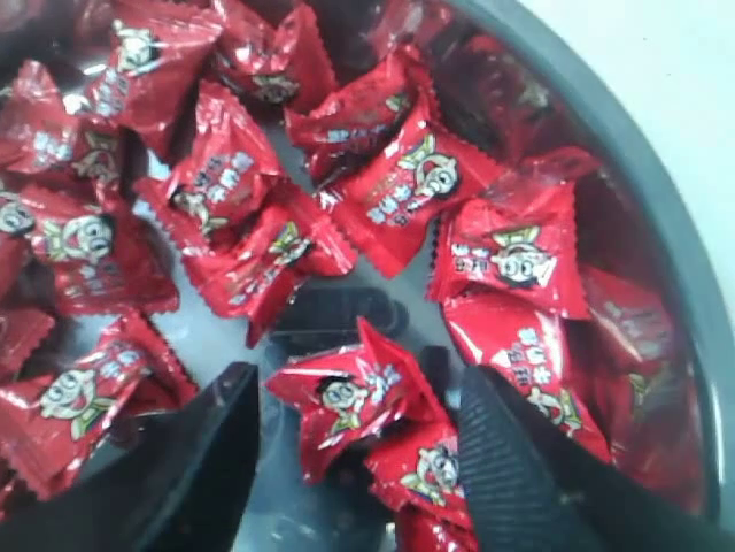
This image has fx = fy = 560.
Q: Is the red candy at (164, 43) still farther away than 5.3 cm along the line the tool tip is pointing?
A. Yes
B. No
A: B. No
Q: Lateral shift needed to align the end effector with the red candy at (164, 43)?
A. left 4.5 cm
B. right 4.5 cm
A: A. left 4.5 cm
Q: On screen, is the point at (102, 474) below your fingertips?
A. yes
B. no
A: A. yes
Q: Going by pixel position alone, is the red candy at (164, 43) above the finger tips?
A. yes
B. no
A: A. yes
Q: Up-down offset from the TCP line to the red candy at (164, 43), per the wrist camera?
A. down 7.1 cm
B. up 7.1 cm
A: B. up 7.1 cm
